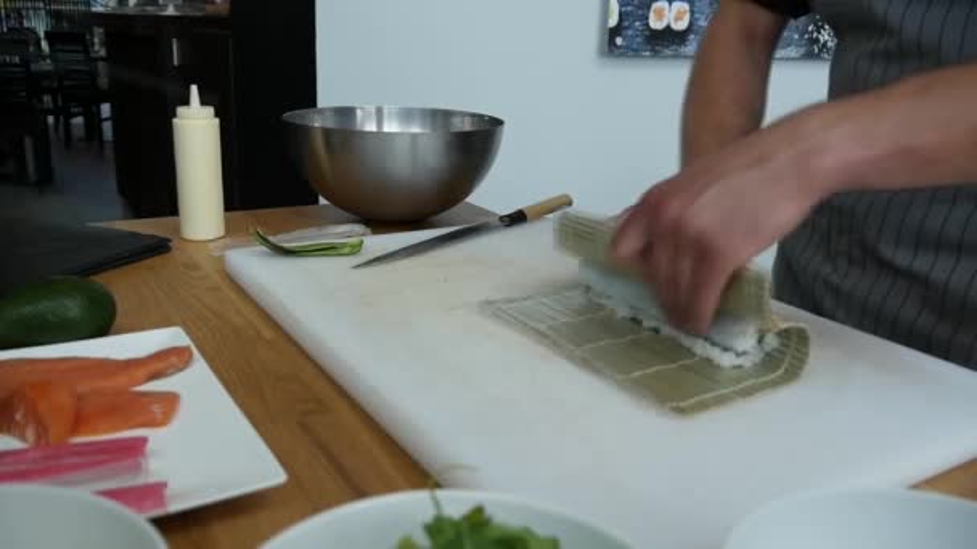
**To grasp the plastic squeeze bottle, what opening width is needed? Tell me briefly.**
Just about 0.05 meters.

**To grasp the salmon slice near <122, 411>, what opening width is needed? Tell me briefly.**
Just about 0.03 meters.

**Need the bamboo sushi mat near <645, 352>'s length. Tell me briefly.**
0.27 meters end to end.

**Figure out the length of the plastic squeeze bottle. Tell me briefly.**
around 0.17 meters

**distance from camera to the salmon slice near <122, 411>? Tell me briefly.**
Somewhere near 0.97 meters.

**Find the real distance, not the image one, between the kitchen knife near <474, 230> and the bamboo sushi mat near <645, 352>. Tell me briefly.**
0.38 meters

